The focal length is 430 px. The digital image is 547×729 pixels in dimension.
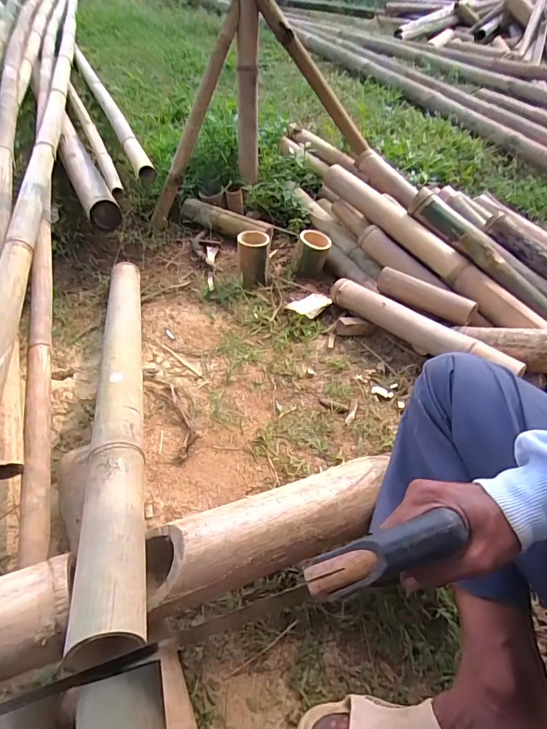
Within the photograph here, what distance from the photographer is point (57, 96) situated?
135.1 cm

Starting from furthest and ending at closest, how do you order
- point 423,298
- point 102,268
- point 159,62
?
1. point 159,62
2. point 102,268
3. point 423,298

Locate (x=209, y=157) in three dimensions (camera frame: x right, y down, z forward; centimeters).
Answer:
(-19.0, -61.0, 126.0)

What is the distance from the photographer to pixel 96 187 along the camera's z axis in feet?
3.527

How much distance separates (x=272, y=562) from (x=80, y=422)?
16.95 inches

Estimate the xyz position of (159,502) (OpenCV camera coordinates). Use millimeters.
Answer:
(-174, 211, 657)

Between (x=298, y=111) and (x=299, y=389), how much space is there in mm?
1239

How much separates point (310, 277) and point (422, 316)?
0.350 m

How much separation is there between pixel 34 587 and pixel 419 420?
0.462 m

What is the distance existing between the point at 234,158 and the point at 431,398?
1.012m

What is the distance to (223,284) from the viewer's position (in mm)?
1053

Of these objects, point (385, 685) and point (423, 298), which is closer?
point (385, 685)

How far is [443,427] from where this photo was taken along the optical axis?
524 mm

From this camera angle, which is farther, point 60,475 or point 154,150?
point 154,150

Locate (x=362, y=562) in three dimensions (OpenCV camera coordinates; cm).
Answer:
(6.7, 14.8, 32.1)

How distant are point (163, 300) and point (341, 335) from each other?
0.424 meters

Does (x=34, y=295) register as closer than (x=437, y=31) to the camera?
Yes

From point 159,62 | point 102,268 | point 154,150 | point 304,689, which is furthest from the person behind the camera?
point 159,62

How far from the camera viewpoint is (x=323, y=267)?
111.2cm

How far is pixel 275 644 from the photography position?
53.9 centimetres

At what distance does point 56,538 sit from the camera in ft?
1.940

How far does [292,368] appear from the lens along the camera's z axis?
2.937 ft

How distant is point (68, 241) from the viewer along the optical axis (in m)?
1.147
